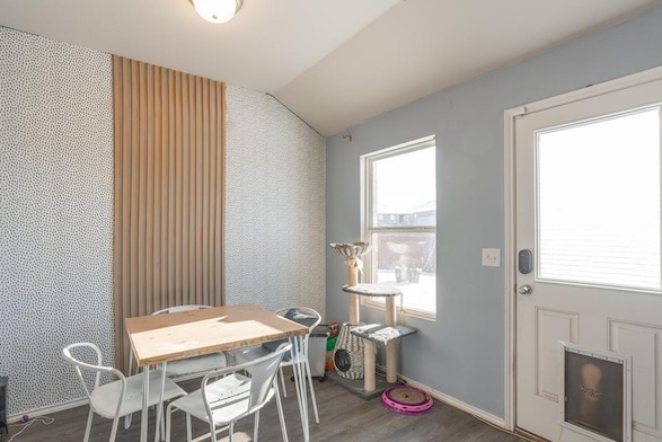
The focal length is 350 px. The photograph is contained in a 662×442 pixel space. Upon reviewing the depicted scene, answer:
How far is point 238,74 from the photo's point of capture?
10.3 ft

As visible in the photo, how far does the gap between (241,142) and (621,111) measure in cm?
282

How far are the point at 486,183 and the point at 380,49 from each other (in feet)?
4.06

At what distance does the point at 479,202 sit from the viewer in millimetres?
2504

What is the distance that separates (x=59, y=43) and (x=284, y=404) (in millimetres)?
3189

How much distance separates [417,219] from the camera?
305cm

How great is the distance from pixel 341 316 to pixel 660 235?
2.65 m

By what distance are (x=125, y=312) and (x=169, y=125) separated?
5.21 feet

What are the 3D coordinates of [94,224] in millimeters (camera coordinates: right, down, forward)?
(-1824, 31, 2624)

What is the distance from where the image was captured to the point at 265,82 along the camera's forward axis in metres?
3.31

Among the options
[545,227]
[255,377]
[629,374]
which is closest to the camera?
[255,377]

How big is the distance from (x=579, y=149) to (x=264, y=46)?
2.24 m

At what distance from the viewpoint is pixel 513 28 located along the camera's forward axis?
2108 mm

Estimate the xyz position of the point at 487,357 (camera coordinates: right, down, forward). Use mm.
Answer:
(1082, 949, 2434)

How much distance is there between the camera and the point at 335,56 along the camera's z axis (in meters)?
2.83

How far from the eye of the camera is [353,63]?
283cm

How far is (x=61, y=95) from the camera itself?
2.53 meters

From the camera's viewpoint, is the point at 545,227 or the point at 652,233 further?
the point at 545,227

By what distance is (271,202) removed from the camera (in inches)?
140

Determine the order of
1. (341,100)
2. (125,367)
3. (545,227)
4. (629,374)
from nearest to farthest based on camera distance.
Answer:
(629,374)
(545,227)
(125,367)
(341,100)

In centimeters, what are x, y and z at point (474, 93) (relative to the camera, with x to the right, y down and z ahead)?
(102, -92, 256)

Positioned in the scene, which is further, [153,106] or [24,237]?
[153,106]

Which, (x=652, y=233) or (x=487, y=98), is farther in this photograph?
(x=487, y=98)
